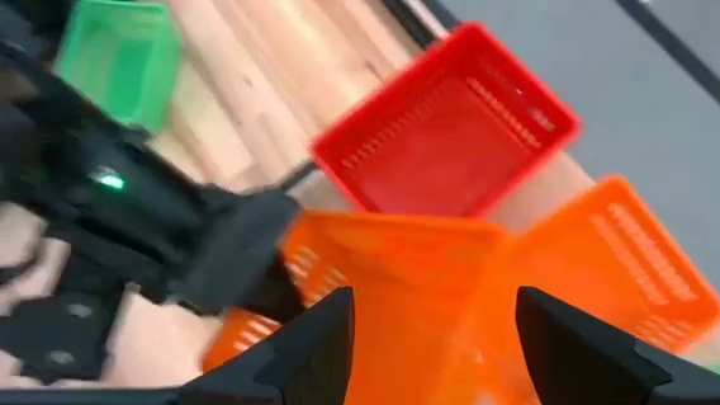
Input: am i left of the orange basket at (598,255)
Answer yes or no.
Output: yes
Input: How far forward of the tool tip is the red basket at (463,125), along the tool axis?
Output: The approach depth from the fingertips to the red basket at (463,125) is about 25.7 cm.
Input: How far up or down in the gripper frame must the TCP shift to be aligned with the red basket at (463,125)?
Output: Seen from the wrist camera, the red basket at (463,125) sits off the gripper axis vertically, at 1.8 cm up.
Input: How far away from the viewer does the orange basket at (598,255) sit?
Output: In camera coordinates, the orange basket at (598,255) has a depth of 32.3 cm.
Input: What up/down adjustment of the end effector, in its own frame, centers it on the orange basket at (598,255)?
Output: The up/down offset of the orange basket at (598,255) from the tool axis, in the tool frame, is 7.5 cm down.
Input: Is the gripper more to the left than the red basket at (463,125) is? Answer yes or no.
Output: yes
